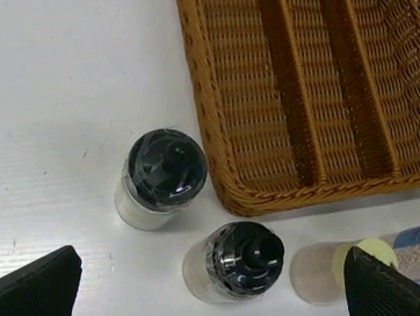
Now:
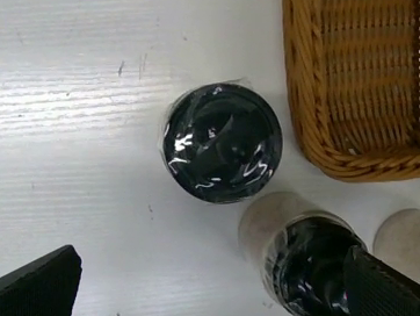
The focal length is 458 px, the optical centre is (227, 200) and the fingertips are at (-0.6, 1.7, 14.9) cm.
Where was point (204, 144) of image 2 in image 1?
[155, 165]
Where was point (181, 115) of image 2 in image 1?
[137, 151]
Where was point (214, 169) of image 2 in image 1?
[163, 180]
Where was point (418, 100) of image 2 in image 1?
[298, 164]
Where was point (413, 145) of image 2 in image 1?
[299, 187]
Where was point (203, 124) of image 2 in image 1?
[154, 150]
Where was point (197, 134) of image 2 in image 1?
[151, 157]
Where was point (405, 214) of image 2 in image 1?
[308, 247]
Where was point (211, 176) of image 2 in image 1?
[162, 185]
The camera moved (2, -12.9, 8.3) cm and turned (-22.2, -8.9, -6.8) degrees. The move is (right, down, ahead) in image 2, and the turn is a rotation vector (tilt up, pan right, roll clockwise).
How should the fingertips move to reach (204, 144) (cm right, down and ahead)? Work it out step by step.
Same point in image 1: (155, 165)
Lens distortion: small
With the camera's turn undone = (155, 165) rotated by (22.2, 8.9, 6.8) degrees = (240, -32)
Shift in y = -32 - 144 = -176 px
Pixels from centre = -32 - 200 = -232 px
Depth = (focal length * move down - pixels from centre * move ahead) / shift = (458 * (-12.9) - (-232) * 8.3) / (-176) = (-5908.2 - (-1925.6)) / (-176) = -3982.6 / (-176) = 22.6 cm
Right of the camera = (x - centre x) * depth / focal length = (204 - 227) * 22.6 / 458 = -1.1 cm
Down from the camera = (y - centre y) * depth / focal length = (144 - 200) * 22.6 / 458 = -2.8 cm
Offset = (right, down, depth) - fingertips = (-1.1, -2.8, 22.6) - (-0.6, 1.7, 14.9) = (-0.5, -4.5, 7.7) cm
Between the fingers? no
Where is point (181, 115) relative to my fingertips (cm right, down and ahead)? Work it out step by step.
Same point in image 1: (137, 151)
Lens distortion: small
With the camera's turn undone = (137, 151) rotated by (22.2, 8.9, 6.8) degrees = (222, -51)
Shift in y = -51 - 115 = -166 px
Pixels from centre = -51 - 200 = -251 px
Depth = (focal length * move down - pixels from centre * move ahead) / shift = (458 * (-12.9) - (-251) * 8.3) / (-166) = (-5908.2 - (-2083.3)) / (-166) = -3824.9 / (-166) = 23.0 cm
Right of the camera = (x - centre x) * depth / focal length = (181 - 227) * 23.0 / 458 = -2.3 cm
Down from the camera = (y - centre y) * depth / focal length = (115 - 200) * 23.0 / 458 = -4.3 cm
Offset = (right, down, depth) - fingertips = (-2.3, -4.3, 23.0) - (-0.6, 1.7, 14.9) = (-1.7, -6.0, 8.1) cm
Between the fingers? no
